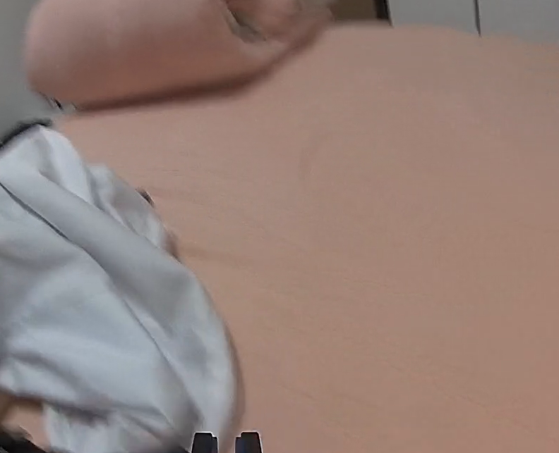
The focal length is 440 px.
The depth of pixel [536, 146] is 19.9 inches.
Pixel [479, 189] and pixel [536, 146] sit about 6.3 inches from each other.
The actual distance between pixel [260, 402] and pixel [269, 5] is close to 32.7 inches.
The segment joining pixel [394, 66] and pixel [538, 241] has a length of 21.3 inches.
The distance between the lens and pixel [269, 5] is 33.6 inches.
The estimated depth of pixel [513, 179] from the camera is 17.7 inches.
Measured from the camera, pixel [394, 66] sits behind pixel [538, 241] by 17.1 inches.
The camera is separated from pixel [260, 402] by 11.0 inches.
